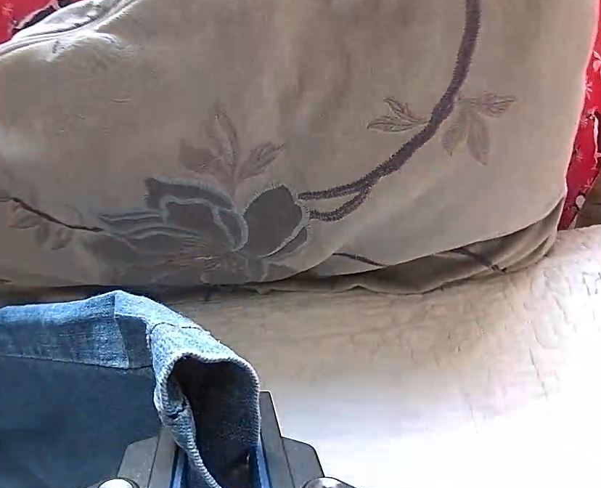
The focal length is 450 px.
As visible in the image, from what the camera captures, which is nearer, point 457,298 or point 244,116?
point 244,116

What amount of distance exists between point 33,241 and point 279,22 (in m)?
0.227

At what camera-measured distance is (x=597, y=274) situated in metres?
0.318

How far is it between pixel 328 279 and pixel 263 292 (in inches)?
2.09

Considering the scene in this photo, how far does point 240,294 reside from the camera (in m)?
0.357

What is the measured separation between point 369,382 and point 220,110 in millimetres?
192

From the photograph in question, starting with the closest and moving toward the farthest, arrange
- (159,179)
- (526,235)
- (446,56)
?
1. (446,56)
2. (159,179)
3. (526,235)

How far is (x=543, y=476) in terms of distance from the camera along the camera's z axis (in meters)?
0.213

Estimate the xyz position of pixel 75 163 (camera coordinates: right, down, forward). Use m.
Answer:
(-0.132, -0.051, 0.240)

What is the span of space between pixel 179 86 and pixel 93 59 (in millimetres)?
53

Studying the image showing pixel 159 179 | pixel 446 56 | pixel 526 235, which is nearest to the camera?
pixel 446 56

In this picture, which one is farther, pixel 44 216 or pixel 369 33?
pixel 44 216

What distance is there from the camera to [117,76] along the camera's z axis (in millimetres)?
220

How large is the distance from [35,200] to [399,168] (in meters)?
0.230

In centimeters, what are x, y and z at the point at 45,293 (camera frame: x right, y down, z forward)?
(-22.2, 4.1, 34.4)

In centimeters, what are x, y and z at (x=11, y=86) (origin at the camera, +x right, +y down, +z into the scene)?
(-16.9, -10.2, 21.8)

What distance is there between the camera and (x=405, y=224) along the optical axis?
28.7 cm

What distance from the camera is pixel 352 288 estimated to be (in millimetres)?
347

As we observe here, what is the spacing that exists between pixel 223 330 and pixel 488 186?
0.216 m

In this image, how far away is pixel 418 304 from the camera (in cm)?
32.7

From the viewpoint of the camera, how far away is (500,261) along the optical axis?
0.324m

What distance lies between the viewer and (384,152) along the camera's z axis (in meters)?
0.247

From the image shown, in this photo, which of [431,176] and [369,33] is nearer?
[369,33]
